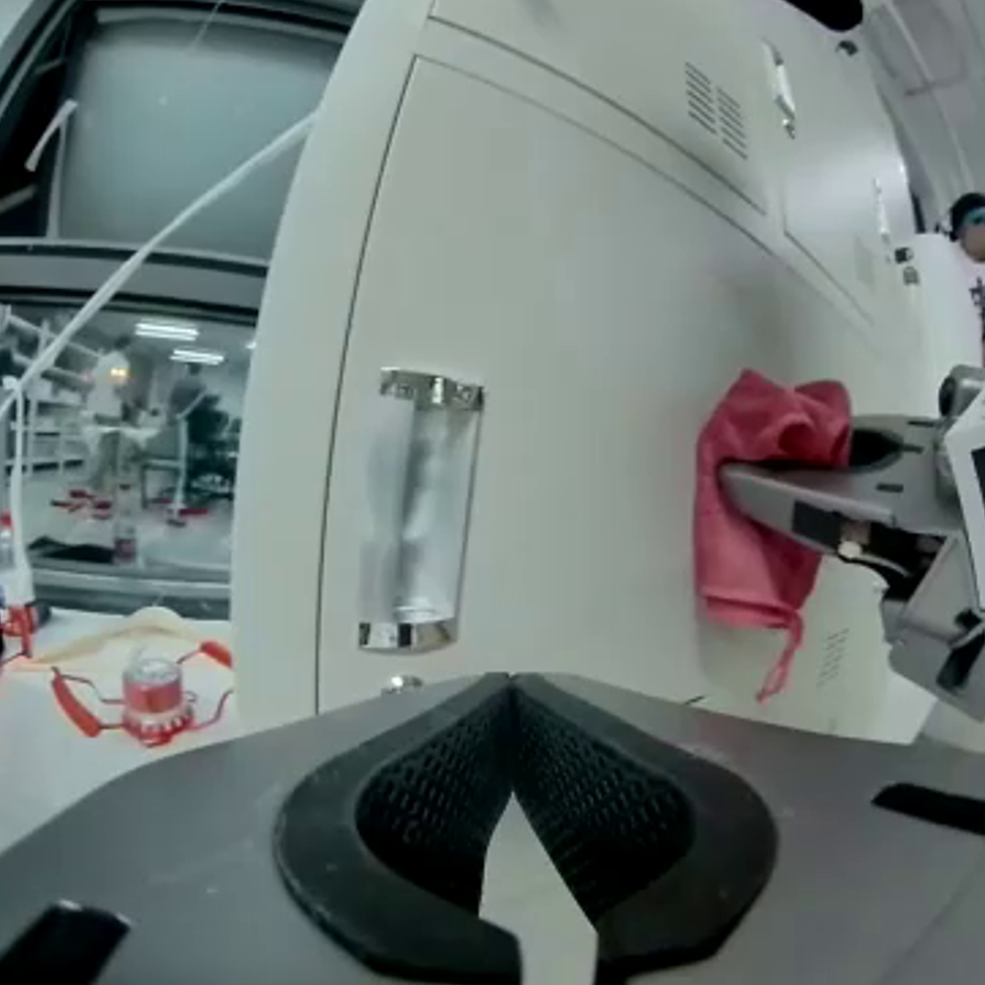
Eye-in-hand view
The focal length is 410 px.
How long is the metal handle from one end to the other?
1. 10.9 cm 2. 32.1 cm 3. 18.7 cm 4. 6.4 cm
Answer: 1.
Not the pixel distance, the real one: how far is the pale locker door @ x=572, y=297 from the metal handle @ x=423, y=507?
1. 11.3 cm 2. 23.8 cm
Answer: 1.
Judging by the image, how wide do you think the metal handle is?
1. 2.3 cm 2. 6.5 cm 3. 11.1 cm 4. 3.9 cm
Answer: 4.
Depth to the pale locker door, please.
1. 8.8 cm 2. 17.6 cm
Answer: 2.
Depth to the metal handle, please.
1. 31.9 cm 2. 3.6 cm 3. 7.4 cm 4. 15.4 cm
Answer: 4.
